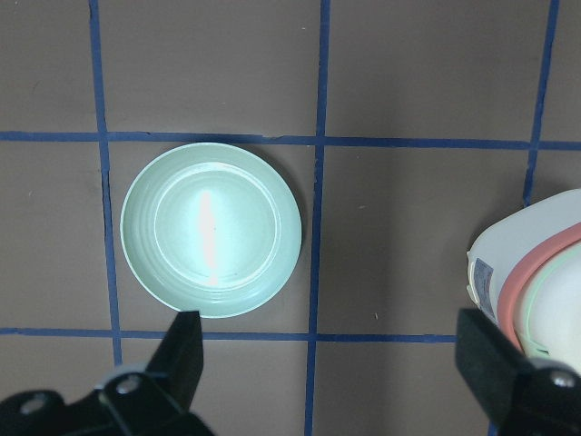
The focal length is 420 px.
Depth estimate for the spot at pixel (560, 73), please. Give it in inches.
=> Close to 18.5 in.
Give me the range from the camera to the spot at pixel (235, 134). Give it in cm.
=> It's about 47.5 cm away.
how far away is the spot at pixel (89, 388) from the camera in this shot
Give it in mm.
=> Its depth is about 519 mm.
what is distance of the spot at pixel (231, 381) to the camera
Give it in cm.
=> Approximately 51.7 cm.
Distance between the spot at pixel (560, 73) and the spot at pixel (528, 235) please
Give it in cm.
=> My estimate is 21.1 cm.
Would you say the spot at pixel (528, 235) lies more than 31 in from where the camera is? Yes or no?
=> No.
